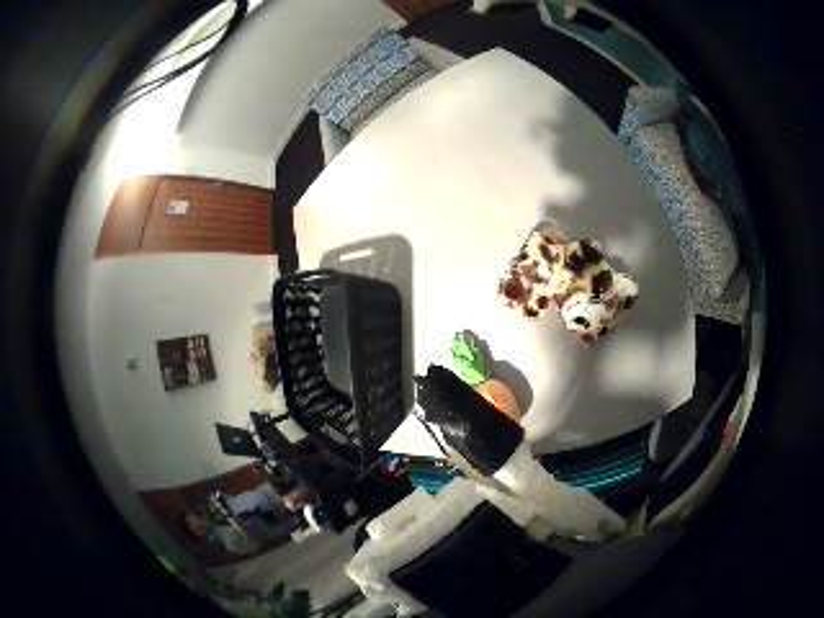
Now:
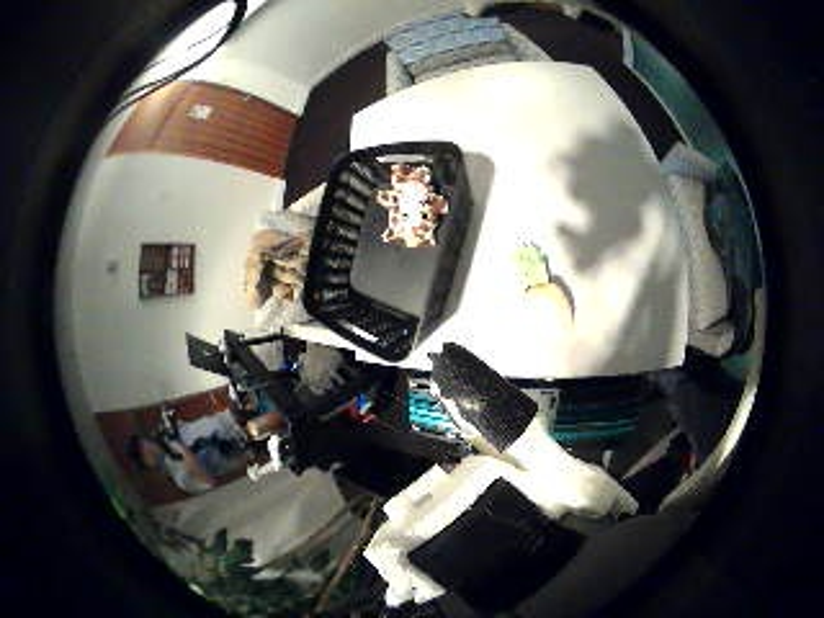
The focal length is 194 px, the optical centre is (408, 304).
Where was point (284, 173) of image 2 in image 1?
[274, 249]
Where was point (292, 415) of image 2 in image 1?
[319, 487]
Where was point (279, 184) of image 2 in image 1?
[271, 261]
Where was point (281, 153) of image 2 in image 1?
[266, 230]
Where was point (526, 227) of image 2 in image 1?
[456, 314]
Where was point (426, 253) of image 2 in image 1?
hidden
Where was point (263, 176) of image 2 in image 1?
[255, 256]
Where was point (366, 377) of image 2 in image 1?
hidden
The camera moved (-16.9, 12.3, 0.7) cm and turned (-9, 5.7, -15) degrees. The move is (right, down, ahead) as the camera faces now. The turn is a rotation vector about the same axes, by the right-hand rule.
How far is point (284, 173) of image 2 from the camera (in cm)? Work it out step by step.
Same point in image 1: (274, 249)
Lens distortion: too large to triangulate
Estimated depth ≈ 212.0 cm
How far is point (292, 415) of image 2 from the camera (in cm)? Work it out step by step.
Same point in image 1: (319, 487)
Lens distortion: too large to triangulate
Estimated depth ≈ 62.5 cm
